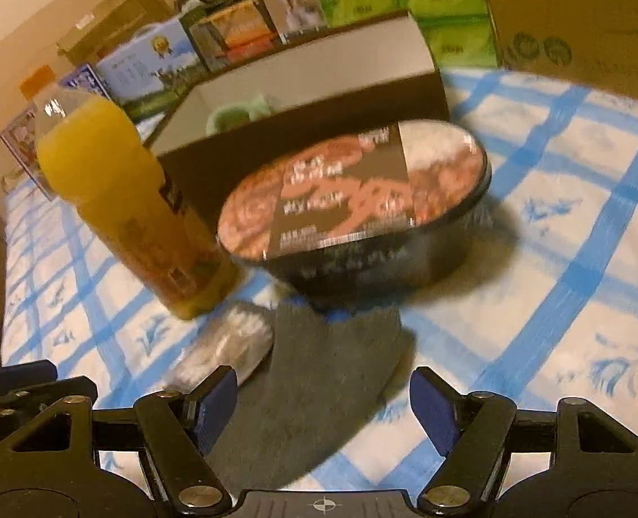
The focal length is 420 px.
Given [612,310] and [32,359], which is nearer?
[612,310]

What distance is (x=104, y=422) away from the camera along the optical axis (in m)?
0.085

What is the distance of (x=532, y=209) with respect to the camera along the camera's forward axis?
333mm

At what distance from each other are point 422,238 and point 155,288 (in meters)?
0.247

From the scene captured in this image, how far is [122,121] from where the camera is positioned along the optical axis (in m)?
0.305

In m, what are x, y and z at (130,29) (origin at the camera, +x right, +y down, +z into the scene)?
(-0.645, -0.793, 1.188)

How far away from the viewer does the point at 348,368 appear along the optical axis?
0.913 ft

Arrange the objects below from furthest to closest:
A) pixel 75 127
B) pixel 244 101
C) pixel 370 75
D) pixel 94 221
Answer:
1. pixel 244 101
2. pixel 370 75
3. pixel 94 221
4. pixel 75 127

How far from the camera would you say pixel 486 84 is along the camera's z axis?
0.494 metres

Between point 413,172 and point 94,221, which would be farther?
point 94,221

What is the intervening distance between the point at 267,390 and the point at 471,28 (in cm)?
53.4

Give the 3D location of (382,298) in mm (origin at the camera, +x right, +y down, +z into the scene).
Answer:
(50, 31, 329)

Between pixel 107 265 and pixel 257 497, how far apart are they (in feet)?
1.808

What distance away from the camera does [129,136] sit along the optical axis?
0.309 m

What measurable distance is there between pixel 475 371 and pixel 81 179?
32.4 cm

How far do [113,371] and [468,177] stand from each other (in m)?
0.375

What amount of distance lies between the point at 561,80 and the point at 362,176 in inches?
13.78

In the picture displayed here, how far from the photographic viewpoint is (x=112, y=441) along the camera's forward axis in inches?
3.35

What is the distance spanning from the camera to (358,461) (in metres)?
0.248

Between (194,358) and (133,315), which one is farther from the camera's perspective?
(133,315)

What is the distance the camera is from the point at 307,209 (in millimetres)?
300

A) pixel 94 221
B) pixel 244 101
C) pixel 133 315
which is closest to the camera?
pixel 94 221

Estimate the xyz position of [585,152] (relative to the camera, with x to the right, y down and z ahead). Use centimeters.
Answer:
(26.4, -10.8, 35.0)
